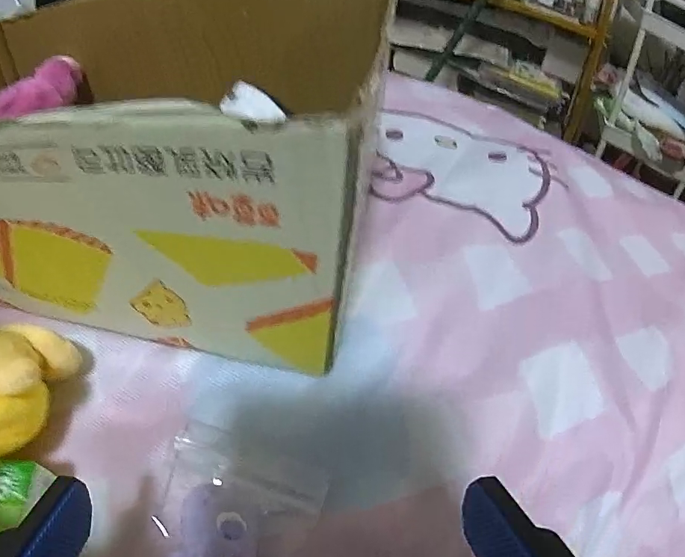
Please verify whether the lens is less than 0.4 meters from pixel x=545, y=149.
yes

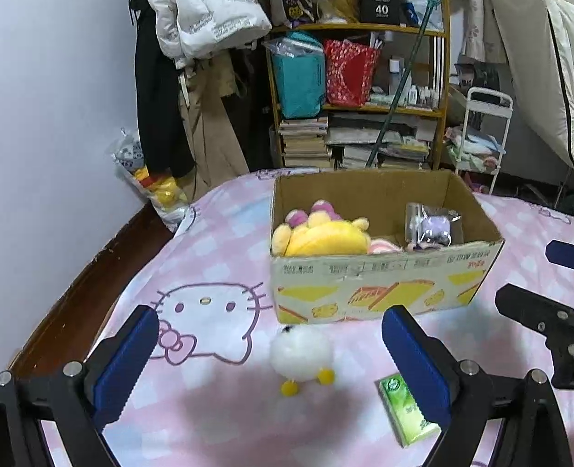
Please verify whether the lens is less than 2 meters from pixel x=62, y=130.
yes

